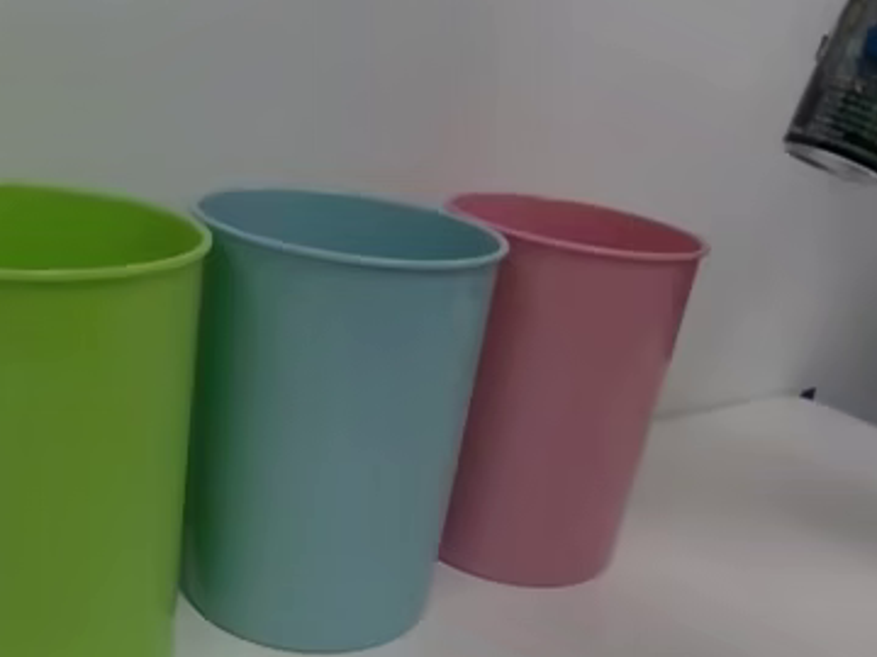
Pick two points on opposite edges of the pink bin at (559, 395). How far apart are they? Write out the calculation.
Actual size ≈ 26.0 cm
Edges: (566, 584), (576, 202)
Size in pixels = √((576 − 566)² + (584 − 202)²) = 382 px
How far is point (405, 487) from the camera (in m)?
0.497
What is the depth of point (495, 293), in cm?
54.6
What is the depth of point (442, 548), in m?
0.626
